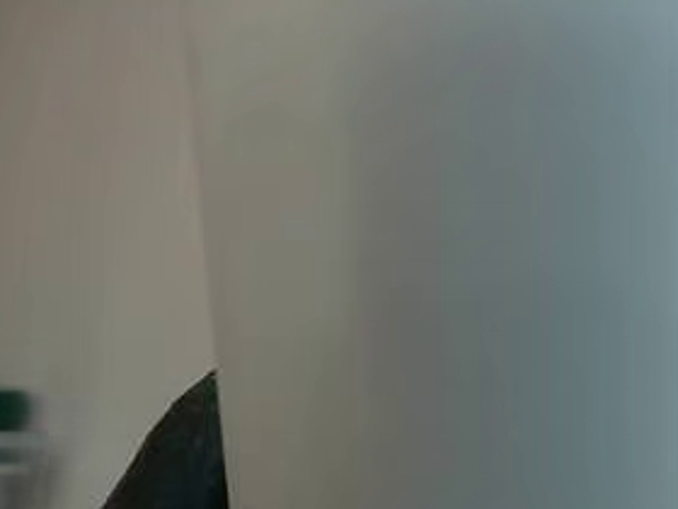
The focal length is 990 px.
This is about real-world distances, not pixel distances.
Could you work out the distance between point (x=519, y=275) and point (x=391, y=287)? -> 9 mm
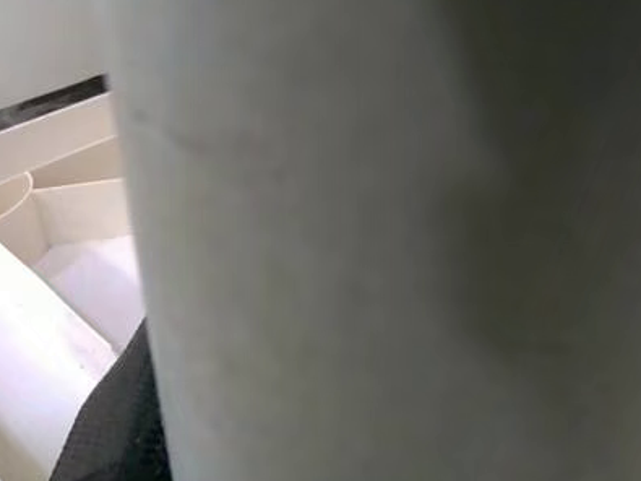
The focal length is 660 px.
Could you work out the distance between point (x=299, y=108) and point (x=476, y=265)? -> 17 mm
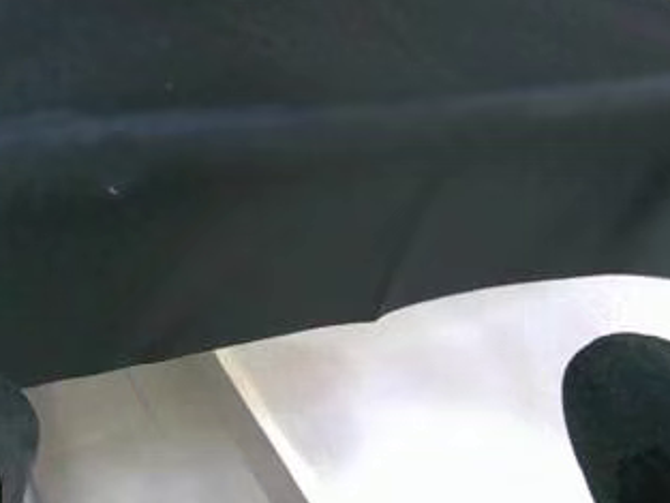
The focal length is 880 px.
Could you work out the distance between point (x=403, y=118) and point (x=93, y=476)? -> 766 mm
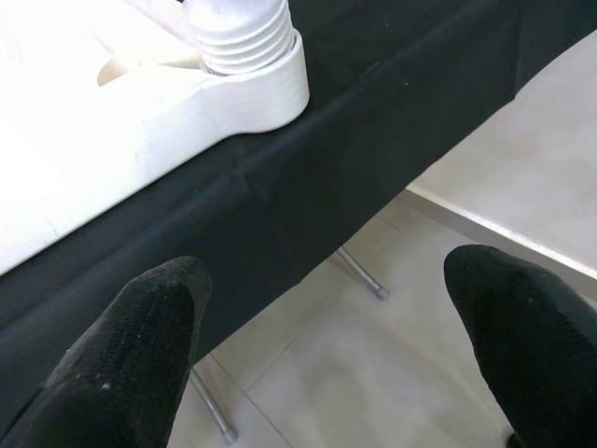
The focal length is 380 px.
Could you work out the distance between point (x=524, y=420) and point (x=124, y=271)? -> 195 mm
